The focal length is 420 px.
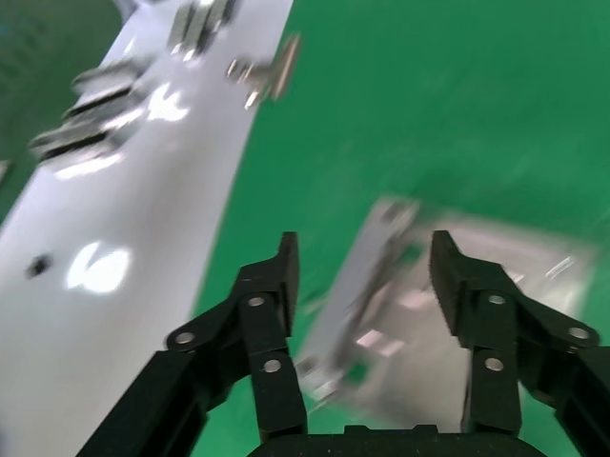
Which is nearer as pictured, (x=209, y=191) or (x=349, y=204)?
(x=349, y=204)

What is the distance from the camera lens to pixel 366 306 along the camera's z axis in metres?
0.22

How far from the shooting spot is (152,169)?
557mm

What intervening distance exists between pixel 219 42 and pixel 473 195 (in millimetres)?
553

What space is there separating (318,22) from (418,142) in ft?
0.62

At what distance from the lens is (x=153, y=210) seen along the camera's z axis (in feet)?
1.69

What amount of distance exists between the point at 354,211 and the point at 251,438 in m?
0.14

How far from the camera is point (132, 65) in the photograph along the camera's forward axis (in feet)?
2.27

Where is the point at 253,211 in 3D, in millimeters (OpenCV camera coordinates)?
(-37, -12, 303)

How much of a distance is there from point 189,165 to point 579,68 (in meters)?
0.43

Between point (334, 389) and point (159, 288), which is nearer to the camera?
point (334, 389)

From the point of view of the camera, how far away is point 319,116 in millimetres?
326

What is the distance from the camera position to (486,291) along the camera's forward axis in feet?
0.37

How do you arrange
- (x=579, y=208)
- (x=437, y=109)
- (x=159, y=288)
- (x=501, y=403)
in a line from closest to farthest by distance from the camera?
(x=501, y=403), (x=579, y=208), (x=437, y=109), (x=159, y=288)

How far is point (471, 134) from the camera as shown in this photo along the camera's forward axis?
0.867ft

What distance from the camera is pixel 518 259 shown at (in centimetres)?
21.3

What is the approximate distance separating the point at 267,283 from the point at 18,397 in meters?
0.46

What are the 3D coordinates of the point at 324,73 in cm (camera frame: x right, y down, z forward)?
(1.7, -13.1, 35.1)

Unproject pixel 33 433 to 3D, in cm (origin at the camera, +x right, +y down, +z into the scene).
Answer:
(-26.4, 20.1, 42.1)

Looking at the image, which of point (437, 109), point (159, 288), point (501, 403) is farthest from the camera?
point (159, 288)

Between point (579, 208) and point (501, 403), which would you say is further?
point (579, 208)

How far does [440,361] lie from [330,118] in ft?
0.65

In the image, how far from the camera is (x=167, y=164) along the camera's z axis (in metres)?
0.55
